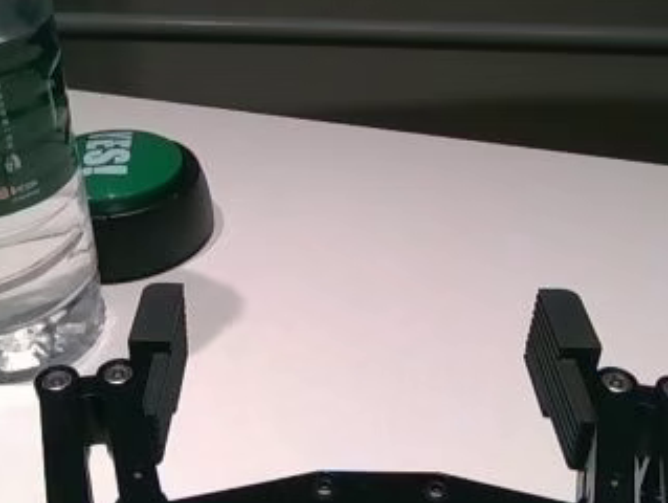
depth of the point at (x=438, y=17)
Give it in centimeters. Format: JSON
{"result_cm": 89.9}
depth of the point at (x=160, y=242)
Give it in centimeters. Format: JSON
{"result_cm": 34.2}
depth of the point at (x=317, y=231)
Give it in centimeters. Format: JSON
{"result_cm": 37.6}
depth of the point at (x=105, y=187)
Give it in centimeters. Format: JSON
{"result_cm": 33.2}
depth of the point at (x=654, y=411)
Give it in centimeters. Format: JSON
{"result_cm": 14.0}
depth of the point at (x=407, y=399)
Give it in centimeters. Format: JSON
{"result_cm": 28.7}
